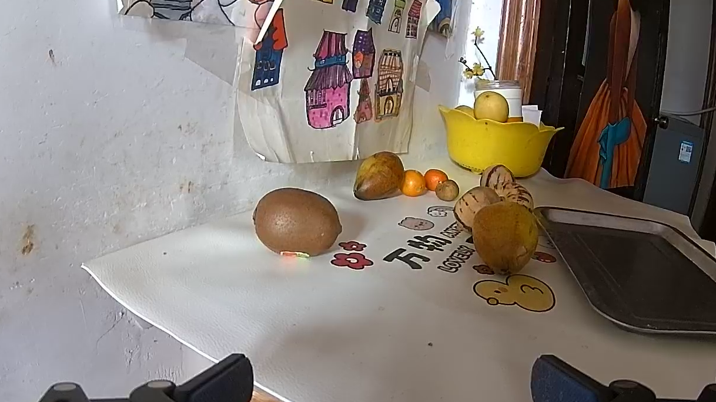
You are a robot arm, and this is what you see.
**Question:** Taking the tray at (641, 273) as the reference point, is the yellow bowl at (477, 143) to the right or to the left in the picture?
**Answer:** Left

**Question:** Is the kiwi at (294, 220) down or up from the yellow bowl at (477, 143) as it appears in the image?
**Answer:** Down

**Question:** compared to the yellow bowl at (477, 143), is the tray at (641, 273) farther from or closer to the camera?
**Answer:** Closer

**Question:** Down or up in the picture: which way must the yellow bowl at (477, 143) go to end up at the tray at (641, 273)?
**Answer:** Down

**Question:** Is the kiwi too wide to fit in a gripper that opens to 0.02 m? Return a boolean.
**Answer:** True

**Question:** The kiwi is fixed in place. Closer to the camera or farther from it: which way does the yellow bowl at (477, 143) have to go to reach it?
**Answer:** Closer

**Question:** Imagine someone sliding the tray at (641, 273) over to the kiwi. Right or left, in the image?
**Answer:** Left

